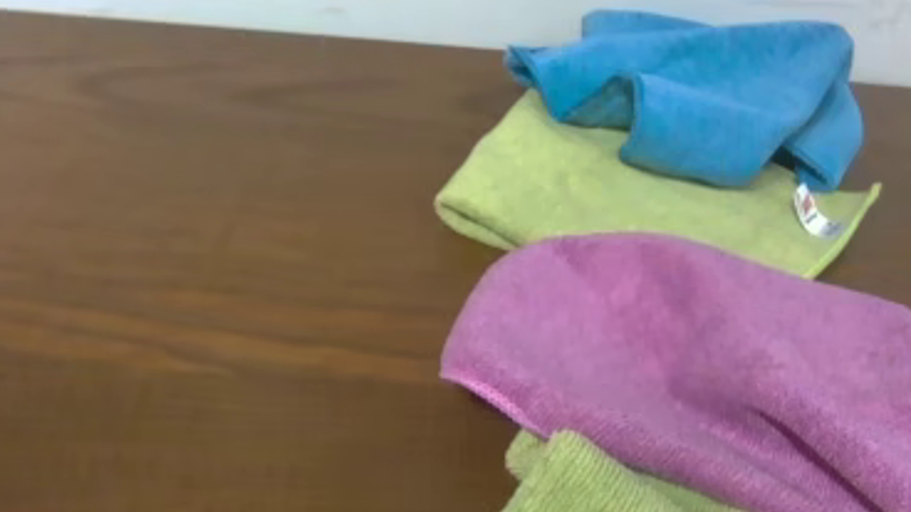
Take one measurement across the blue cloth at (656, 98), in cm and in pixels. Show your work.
Actual size ≈ 19.1 cm
Edges: (541, 92), (857, 109)
Size in the image = √((857 − 541)² + (109 − 92)²) = 316 px
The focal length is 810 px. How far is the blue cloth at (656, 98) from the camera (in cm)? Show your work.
Distance from the camera = focal length × actual size ÷ size in the image = 810 × 19.1 ÷ 316 = 49.0 cm
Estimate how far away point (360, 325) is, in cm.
35.3
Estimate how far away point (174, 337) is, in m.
0.338
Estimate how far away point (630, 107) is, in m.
0.452
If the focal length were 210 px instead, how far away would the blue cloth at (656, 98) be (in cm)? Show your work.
Distance from the camera = focal length × actual size ÷ size in the image = 210 × 19.1 ÷ 316 = 12.7 cm
